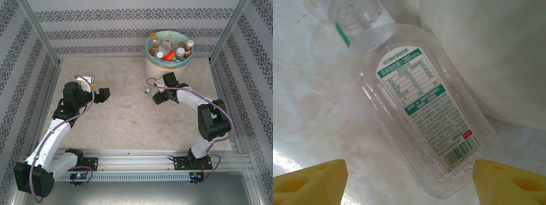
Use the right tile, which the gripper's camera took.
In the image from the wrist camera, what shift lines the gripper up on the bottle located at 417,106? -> 0.4 centimetres right, then 3.0 centimetres up
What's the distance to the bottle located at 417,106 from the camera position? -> about 9.4 centimetres
